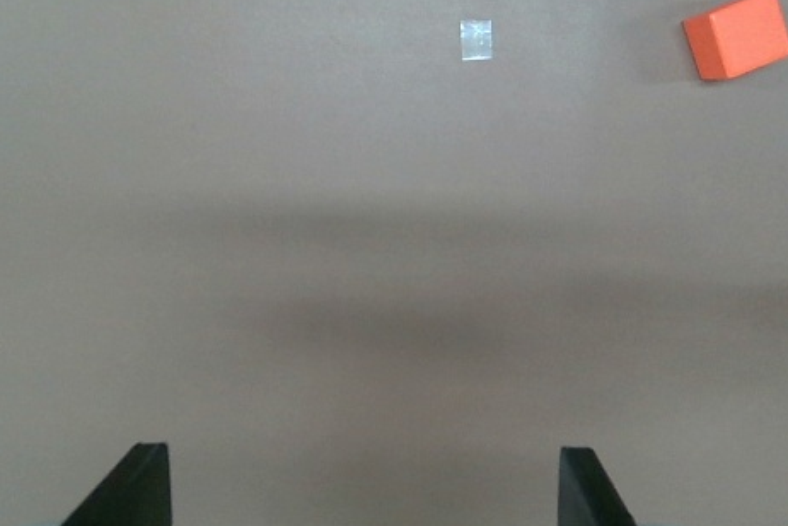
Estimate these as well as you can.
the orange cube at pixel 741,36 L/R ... right
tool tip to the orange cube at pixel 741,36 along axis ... 31.7 centimeters
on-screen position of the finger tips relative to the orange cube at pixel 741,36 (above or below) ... below
